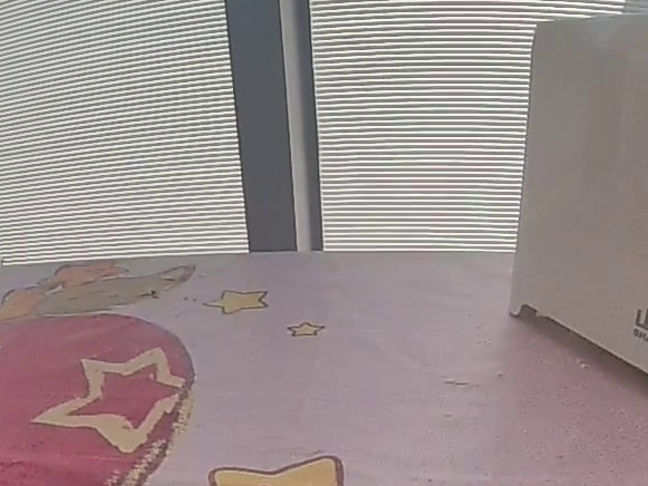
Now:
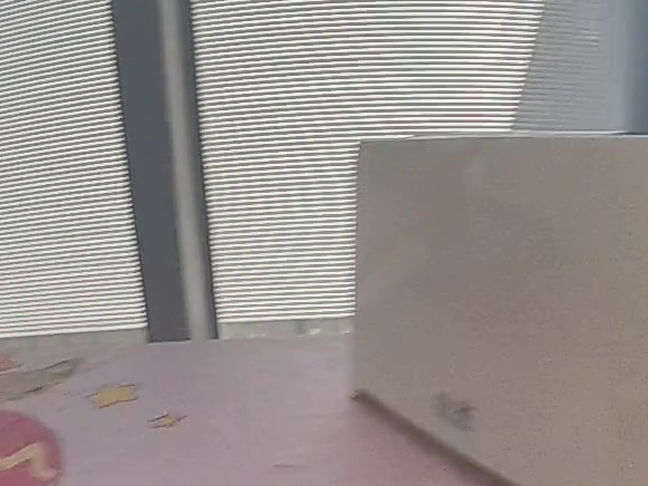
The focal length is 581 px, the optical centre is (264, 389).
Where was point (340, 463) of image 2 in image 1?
[519, 389]
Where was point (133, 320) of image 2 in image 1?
[235, 247]
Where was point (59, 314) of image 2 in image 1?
[156, 240]
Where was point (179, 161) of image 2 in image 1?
[291, 79]
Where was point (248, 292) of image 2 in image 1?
[349, 224]
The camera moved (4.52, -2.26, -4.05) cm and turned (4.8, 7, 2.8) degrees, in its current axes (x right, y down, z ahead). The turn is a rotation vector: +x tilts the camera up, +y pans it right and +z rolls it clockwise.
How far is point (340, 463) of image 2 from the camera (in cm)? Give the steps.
Match in image 1: (519, 389)
Lens distortion: too large to triangulate
Depth ≈ 30.6 cm
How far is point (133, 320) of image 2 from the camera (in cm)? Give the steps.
Match in image 1: (235, 247)
Lens distortion: small
Without the rotation = (235, 247) rotated by (-4.8, -7, -2.8) degrees = (158, 299)
Shift in x = 158 − 133 = 25 px
Pixels from centre = 158 − 264 = -106 px
Depth = (focal length × move right − pixels from centre × move ahead) ÷ shift = (581 × 4.52 − (-106) × (-4.05)) ÷ 25 = (2626.12 − 429.3) ÷ 25 = 2196.82 ÷ 25 = 87.9 cm
